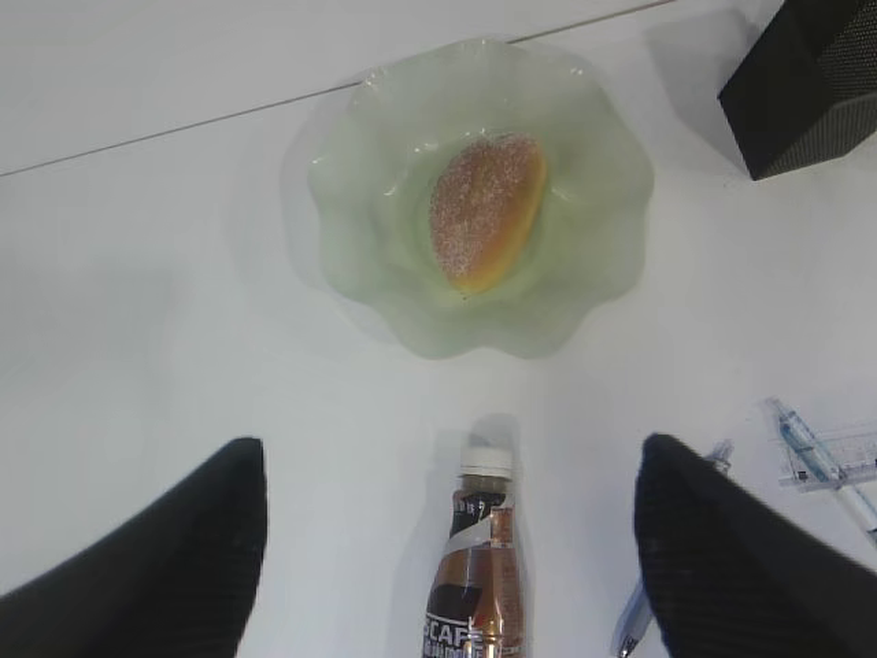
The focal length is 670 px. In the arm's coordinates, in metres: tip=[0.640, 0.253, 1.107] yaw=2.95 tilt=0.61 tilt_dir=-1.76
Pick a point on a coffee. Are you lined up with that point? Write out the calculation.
Coffee: at (473, 591)
Where the gripper would land if lowered straight down: (447, 477)
Gap right in the image ≈ 0.015 m
Gap up in the image ≈ -0.060 m
Image right, in the arm's axes = (cos(yaw), sin(yaw)) = (cos(2.95), sin(2.95)) = (-0.982, 0.190)
Image up, in the arm's axes = (-sin(yaw), cos(yaw)) = (-0.190, -0.982)
Move = gap right * image right + gap up * image up = 0.015 * (-0.982, 0.190) + (-0.060) * (-0.190, -0.982) = (-0.003, 0.062) m
Target = tip + move = (0.640, 0.253) + (-0.003, 0.062) = (0.637, 0.315) m
Distance to move = sqrt((-0.003)^2 + 0.062^2) = 0.062 m
Lined up (within 0.02 m)? 0.062 >= 0.02, so no
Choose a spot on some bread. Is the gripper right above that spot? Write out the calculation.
Bread: at (487, 211)
Where the gripper would land if lowered straight down: (447, 477)
Gap right in the image ≈ 0.024 m
Gap up in the image ≈ 0.159 m
Image right, in the arm's axes = (cos(yaw), sin(yaw)) = (cos(2.95), sin(2.95)) = (-0.982, 0.190)
Image up, in the arm's axes = (-sin(yaw), cos(yaw)) = (-0.190, -0.982)
Move = gap right * image right + gap up * image up = 0.024 * (-0.982, 0.190) + 0.159 * (-0.190, -0.982) = (-0.054, -0.152) m
Target = tip + move = (0.640, 0.253) + (-0.054, -0.152) = (0.586, 0.101) m
Distance to move = sqrt((-0.054)^2 + (-0.152)^2) = 0.161 m
Lined up (within 0.02 m)? 0.161 >= 0.02, so no
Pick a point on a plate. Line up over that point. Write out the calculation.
Plate: at (358, 262)
Where the gripper would land if lowered straight down: (447, 477)
Gap right in the image ≈ -0.058 m
Gap up in the image ≈ 0.135 m
Image right, in the arm's axes = (cos(yaw), sin(yaw)) = (cos(2.95), sin(2.95)) = (-0.982, 0.190)
Image up, in the arm's axes = (-sin(yaw), cos(yaw)) = (-0.190, -0.982)
Move = gap right * image right + gap up * image up = -0.058 * (-0.982, 0.190) + 0.135 * (-0.190, -0.982) = (0.031, -0.144) m
Target = tip + move = (0.640, 0.253) + (0.031, -0.144) = (0.671, 0.109) m
Distance to move = sqrt(0.031^2 + (-0.144)^2) = 0.147 m
Lined up already (within 0.02 m)? 0.147 >= 0.02, so no
